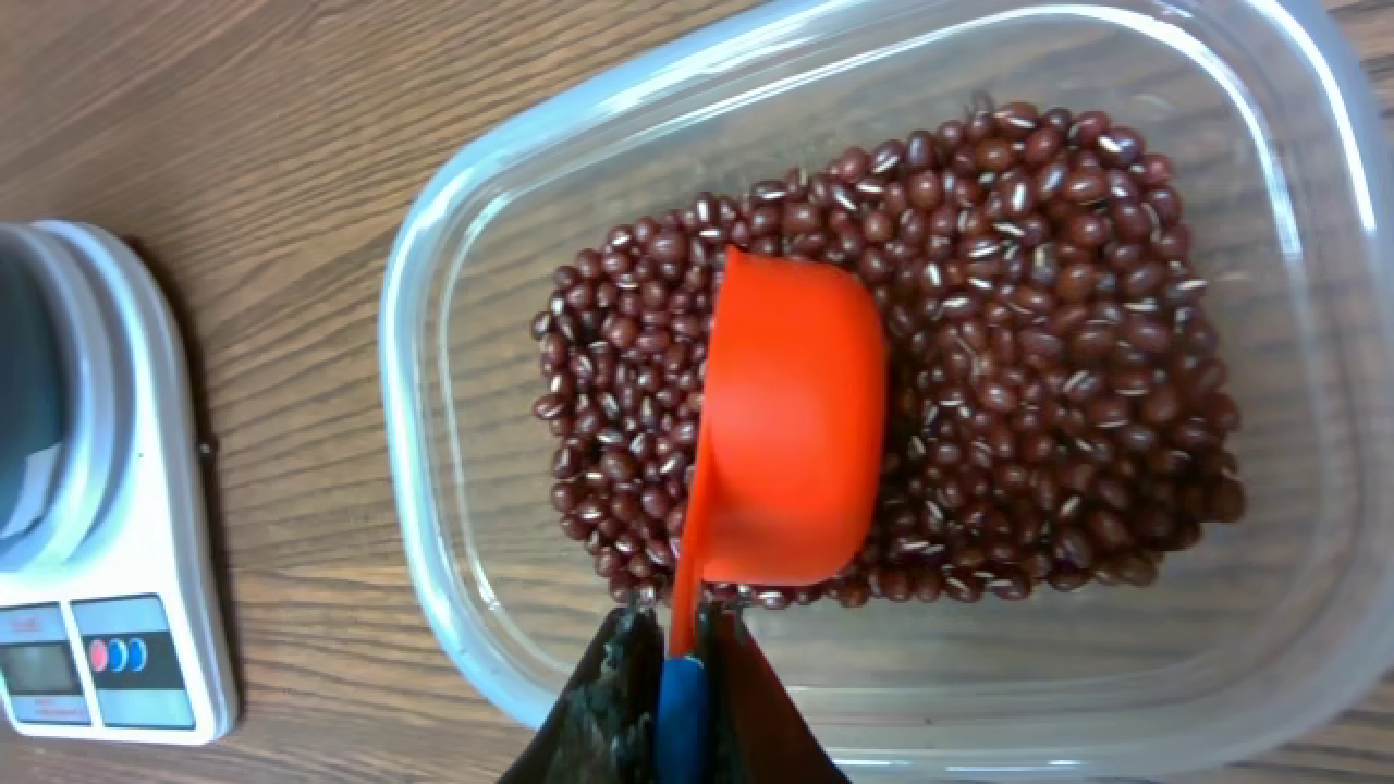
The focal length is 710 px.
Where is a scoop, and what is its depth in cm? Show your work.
Location: (780, 499)
Edges: (698, 452), (877, 478)
Size in pixels = sqrt((877 - 698)^2 + (478 - 452)^2) = 181 px
Real size: about 3.0 cm
Distance = focal length * real size / size in pixels = 710 * 3.0 / 181 = 11.8 cm
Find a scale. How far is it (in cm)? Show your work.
Location: (114, 643)
Edges: (118, 240), (118, 739)
Size in pixels = 739 - 240 = 499 px
Real size: about 20.7 cm
Distance = focal length * real size / size in pixels = 710 * 20.7 / 499 = 29.5 cm
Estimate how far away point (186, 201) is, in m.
0.293
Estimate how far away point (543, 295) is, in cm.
21.7
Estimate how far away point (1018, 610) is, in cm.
16.2
